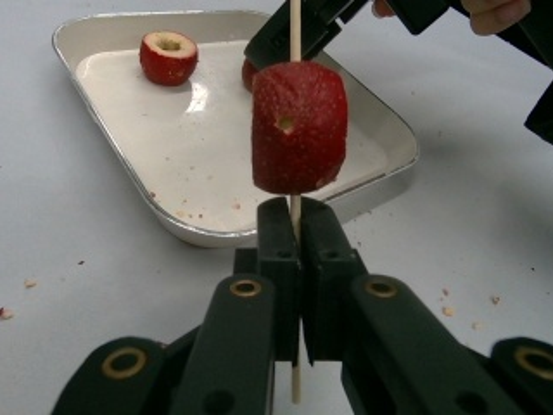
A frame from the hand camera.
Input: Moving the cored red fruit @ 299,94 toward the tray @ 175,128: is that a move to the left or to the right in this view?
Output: Left.
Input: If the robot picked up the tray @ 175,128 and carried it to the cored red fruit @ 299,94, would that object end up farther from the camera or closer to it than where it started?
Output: Closer.
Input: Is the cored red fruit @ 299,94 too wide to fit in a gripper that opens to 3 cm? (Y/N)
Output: N.
